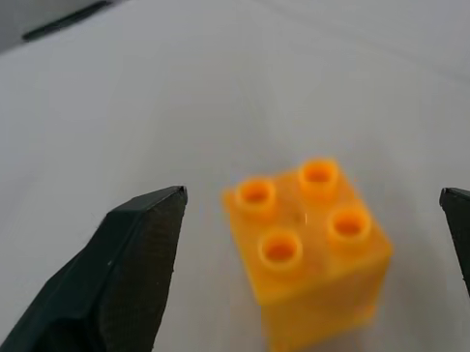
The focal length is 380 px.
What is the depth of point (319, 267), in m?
0.09
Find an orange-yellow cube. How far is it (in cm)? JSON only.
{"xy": [307, 248], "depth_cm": 9.5}
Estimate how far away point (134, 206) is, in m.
0.08
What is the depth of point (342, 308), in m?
0.10
